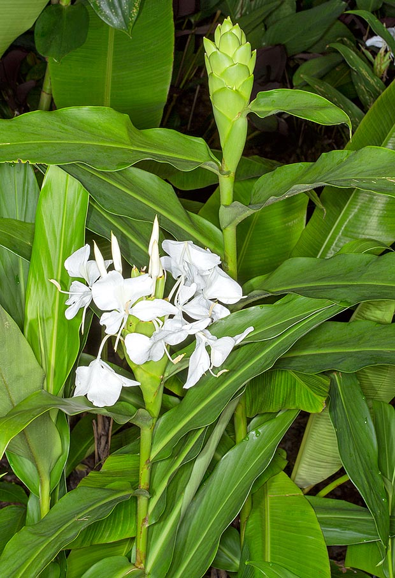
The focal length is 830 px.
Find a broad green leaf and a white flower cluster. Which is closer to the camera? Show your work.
Broad green leaf: pixel (51, 266), depth ≈ 89.1 cm
White flower cluster: pixel (146, 307), depth ≈ 72.6 cm
Compare the depths: 72.6 < 89.1
Answer: white flower cluster
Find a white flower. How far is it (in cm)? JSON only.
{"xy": [77, 286], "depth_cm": 76.9}
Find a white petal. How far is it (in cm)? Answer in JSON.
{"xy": [100, 383], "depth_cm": 74.0}
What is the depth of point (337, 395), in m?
1.08
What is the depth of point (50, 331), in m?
0.90
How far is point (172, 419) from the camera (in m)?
0.86
